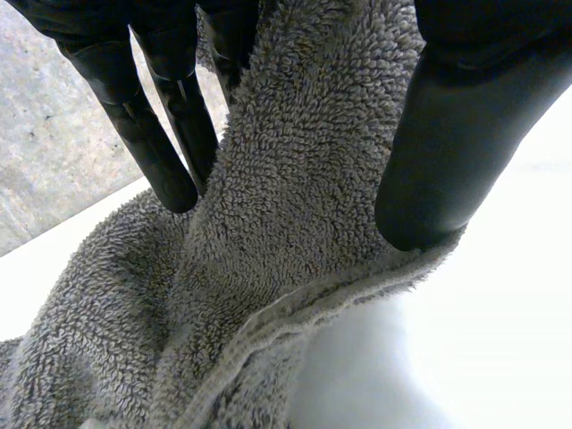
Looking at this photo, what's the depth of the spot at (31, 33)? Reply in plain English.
That's 57.5 cm.
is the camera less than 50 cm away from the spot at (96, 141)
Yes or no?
no
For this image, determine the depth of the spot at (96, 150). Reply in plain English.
Somewhere near 65.8 cm.
